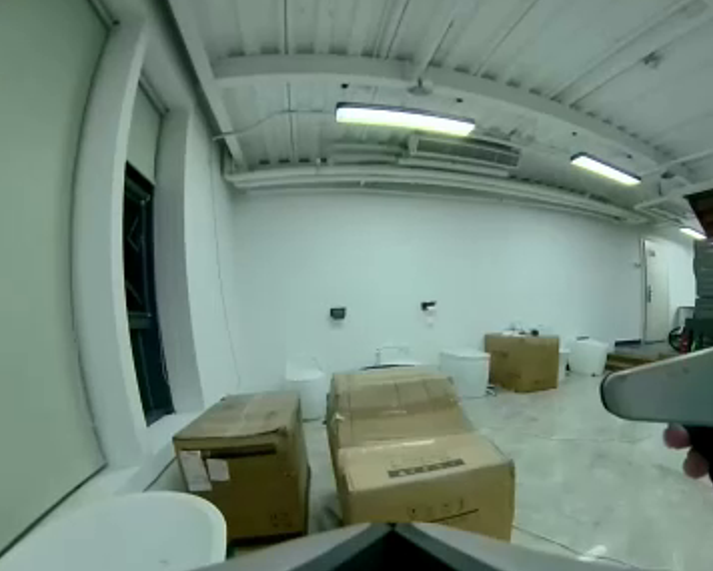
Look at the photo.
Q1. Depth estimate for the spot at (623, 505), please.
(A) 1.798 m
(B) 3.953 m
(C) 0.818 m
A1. C

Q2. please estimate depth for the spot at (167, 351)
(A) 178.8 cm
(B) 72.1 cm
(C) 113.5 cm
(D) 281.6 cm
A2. A

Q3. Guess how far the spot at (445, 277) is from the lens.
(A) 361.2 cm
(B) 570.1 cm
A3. A

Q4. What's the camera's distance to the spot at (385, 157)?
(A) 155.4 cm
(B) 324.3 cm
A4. B

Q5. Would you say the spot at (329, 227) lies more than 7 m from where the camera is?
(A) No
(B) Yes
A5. A

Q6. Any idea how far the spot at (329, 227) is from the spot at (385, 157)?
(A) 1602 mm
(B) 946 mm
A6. B

